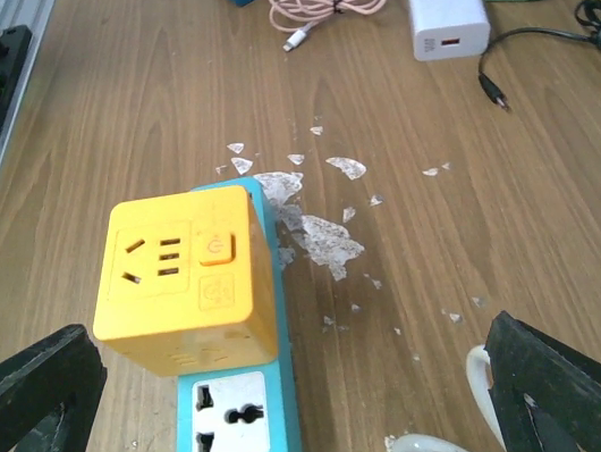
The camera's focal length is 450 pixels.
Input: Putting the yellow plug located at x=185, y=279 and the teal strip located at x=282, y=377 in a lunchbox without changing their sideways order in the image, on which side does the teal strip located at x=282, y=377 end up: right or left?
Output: Right
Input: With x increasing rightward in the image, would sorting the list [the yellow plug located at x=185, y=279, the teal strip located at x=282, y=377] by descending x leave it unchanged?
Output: No
